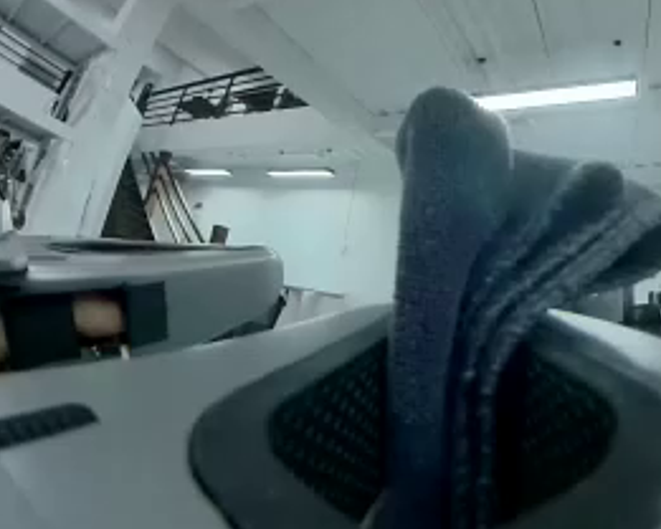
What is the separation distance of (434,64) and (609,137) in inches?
85.12

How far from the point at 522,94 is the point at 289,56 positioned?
183.4cm

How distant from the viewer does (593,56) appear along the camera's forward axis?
1.938 m

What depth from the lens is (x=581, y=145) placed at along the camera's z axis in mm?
3397

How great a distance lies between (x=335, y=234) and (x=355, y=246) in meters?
0.363

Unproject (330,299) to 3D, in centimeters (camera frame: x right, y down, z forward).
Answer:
(-0.3, 42.6, 487.5)

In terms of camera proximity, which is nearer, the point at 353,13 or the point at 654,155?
the point at 353,13

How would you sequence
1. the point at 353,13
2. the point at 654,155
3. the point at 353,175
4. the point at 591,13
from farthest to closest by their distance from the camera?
the point at 353,175 → the point at 654,155 → the point at 353,13 → the point at 591,13

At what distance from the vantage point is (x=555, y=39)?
6.179 ft

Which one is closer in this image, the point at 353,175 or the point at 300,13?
the point at 300,13

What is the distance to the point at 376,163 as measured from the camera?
4887mm

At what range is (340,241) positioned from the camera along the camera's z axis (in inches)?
200.80

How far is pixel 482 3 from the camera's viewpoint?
69.73 inches

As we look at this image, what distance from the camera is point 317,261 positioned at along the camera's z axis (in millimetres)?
5284

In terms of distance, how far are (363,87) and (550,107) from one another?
1.695 metres

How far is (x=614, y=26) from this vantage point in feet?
5.219

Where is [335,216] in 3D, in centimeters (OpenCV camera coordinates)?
(5.7, -62.5, 519.1)
